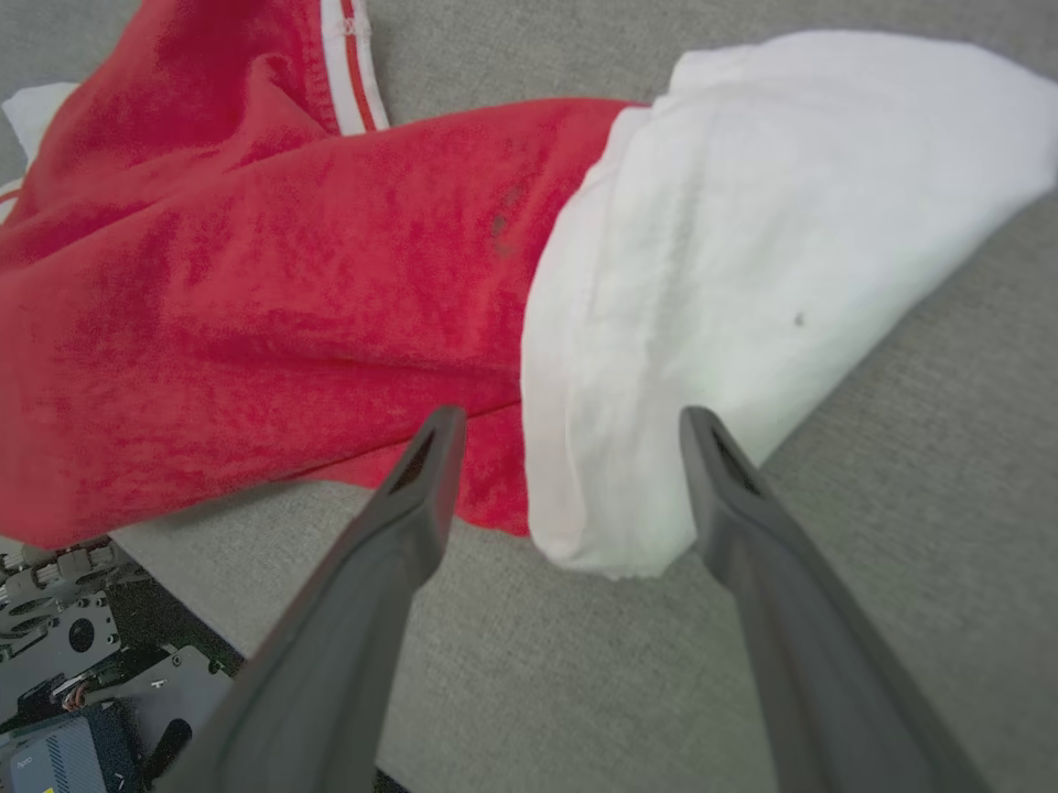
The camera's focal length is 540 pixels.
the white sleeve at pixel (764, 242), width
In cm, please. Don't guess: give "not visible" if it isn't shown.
7.5 cm
